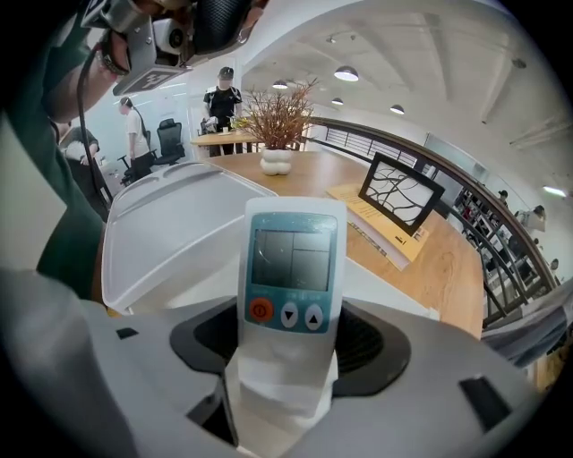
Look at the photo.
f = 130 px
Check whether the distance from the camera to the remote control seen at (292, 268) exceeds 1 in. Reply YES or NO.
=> YES.
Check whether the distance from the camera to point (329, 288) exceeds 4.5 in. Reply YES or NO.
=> NO.
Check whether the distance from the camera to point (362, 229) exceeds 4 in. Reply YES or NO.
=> YES.
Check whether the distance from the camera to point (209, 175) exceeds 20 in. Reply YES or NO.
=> NO.
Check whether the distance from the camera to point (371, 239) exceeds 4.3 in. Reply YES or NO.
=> YES.
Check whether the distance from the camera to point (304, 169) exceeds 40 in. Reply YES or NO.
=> NO.
